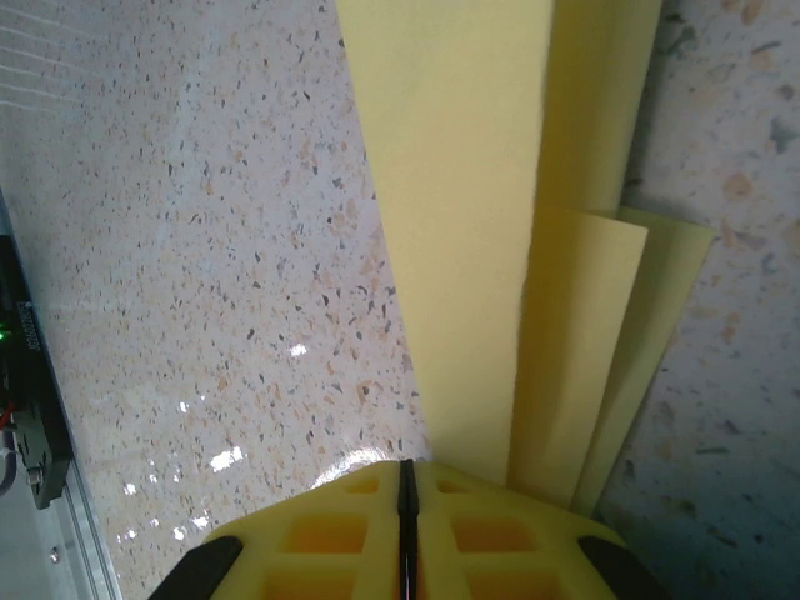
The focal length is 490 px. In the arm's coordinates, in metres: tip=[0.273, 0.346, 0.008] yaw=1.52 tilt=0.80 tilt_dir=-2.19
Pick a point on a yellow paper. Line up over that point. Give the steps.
Yellow paper: at (676, 249)
Where the gripper would land: (424, 478)
Offset right in the image ≈ 0.044 m
Offset up in the image ≈ 0.043 m
Image right, in the arm's axes = (cos(yaw), sin(yaw)) = (cos(1.52), sin(1.52)) = (0.051, 0.999)
Image up, in the arm's axes = (-sin(yaw), cos(yaw)) = (-0.999, 0.051)
Move = offset right * image right + offset up * image up = 0.044 * (0.051, 0.999) + 0.043 * (-0.999, 0.051) = (-0.041, 0.046) m
Target = tip + move = (0.273, 0.346) + (-0.041, 0.046) = (0.232, 0.392) m
Length of the move = sqrt((-0.041)^2 + 0.046^2) = 0.062 m
Lined up before the move (within 0.02 m)? 0.062 >= 0.02, so no
